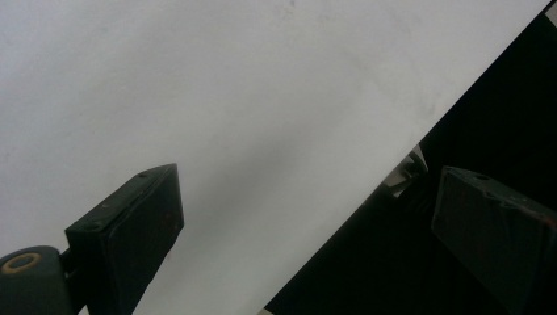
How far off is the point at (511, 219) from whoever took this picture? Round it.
It's about 7 cm away.

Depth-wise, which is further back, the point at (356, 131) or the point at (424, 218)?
The point at (424, 218), I'd say.

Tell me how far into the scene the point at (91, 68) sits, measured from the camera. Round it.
The depth is 18 cm.

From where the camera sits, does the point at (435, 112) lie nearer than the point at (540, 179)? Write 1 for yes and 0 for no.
1

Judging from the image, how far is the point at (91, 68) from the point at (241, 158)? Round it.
Looks like 11 cm.

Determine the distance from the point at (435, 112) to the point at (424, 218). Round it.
About 23 cm, straight-line.

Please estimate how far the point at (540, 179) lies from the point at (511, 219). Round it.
Just about 40 cm.

